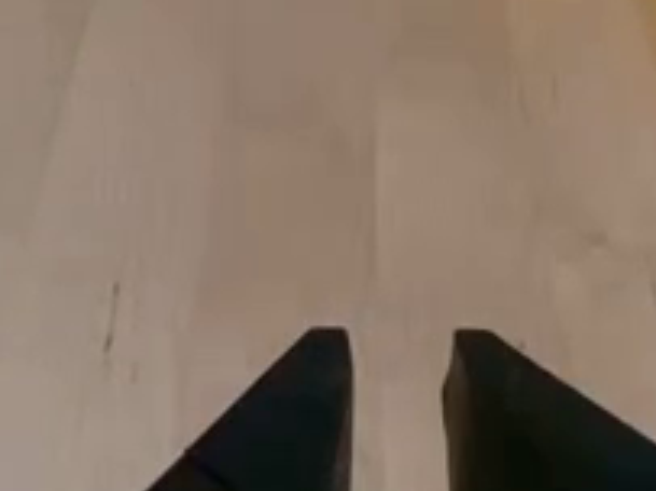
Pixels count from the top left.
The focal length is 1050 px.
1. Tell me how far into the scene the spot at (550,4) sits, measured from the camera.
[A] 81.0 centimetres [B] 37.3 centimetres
B
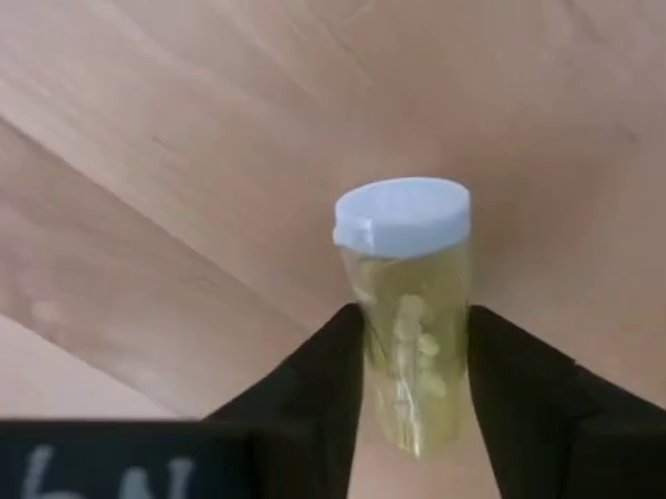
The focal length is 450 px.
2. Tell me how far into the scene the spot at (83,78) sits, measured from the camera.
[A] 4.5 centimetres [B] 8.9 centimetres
B
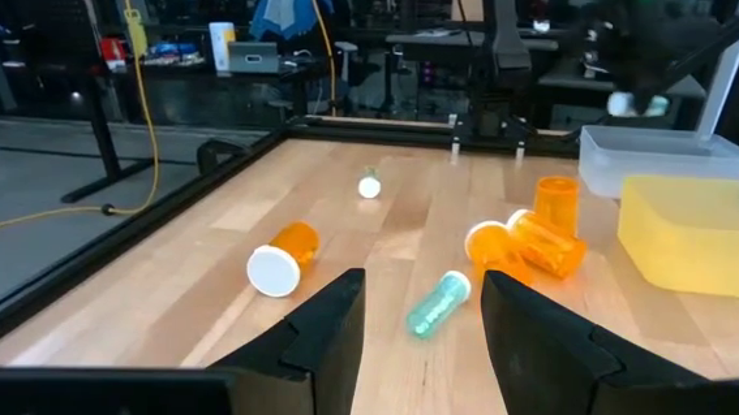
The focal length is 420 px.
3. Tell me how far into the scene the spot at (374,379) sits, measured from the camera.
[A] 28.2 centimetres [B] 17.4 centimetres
A
